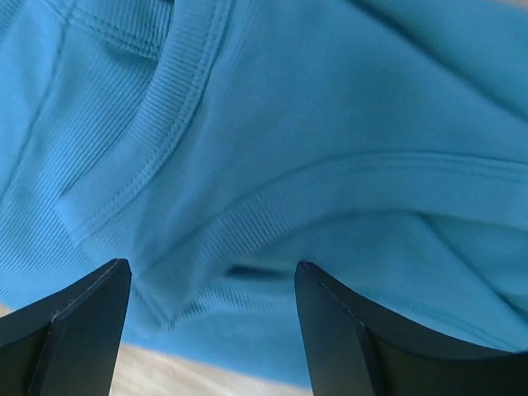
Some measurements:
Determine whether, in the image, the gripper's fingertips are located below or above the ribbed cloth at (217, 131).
Below

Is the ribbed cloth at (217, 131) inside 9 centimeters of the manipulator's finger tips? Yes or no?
Yes

